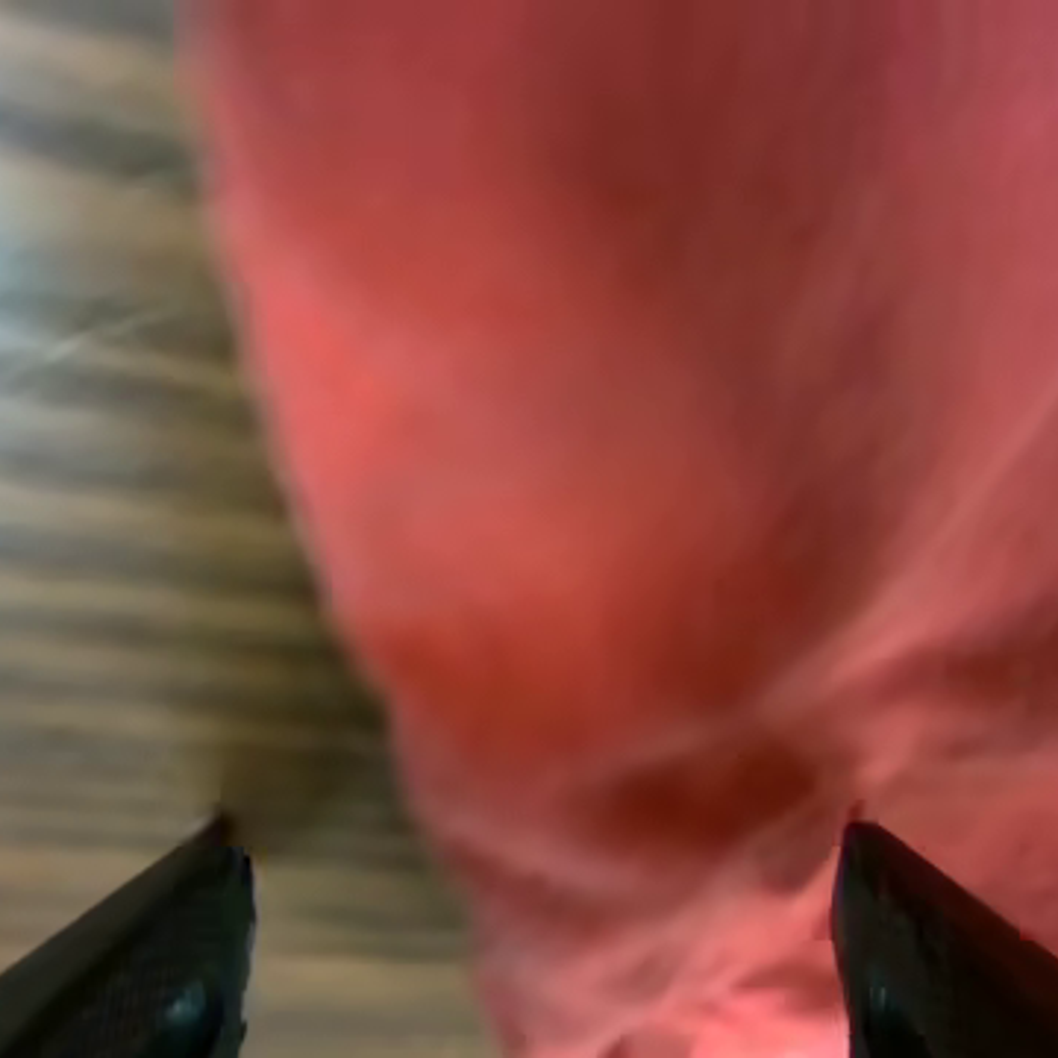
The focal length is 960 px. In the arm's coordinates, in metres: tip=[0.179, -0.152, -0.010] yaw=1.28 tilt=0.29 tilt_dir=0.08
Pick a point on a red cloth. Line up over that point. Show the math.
Red cloth: at (874, 354)
Going straight down, the gripper lands at: (537, 827)
Error right in the picture ≈ 0.024 m
Error up in the picture ≈ 0.054 m
Picture right, in the arm's axes = (cos(yaw), sin(yaw)) = (cos(1.28), sin(1.28)) = (0.287, 0.958)
Picture up, in the arm's axes = (-sin(yaw), cos(yaw)) = (-0.958, 0.287)
Move = error right × picture right + error up × picture up = 0.024 × (0.287, 0.958) + 0.054 × (-0.958, 0.287) = (-0.045, 0.038) m
Target = tip + move = (0.179, -0.152) + (-0.045, 0.038) = (0.134, -0.114) m
Length of the move = √((-0.045)² + 0.038²) = 0.059 m
Lined up before the move (within 0.02 m)? 0.059 ≥ 0.02, so no
